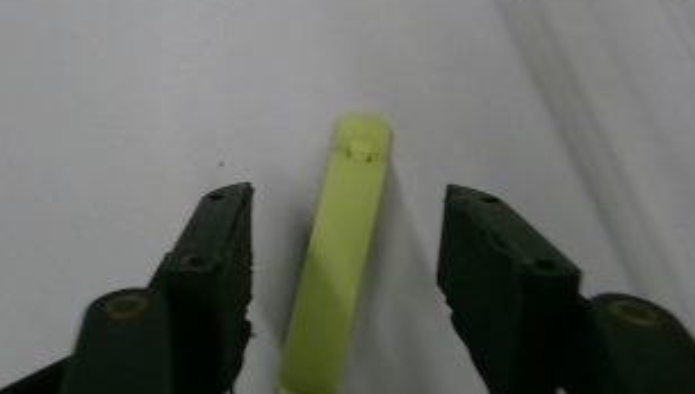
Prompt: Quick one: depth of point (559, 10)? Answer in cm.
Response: 13.4

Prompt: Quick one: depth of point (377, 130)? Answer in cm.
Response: 12.3

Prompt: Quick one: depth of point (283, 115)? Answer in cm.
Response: 12.5

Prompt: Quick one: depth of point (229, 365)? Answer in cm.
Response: 7.3

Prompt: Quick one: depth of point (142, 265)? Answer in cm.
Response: 11.7

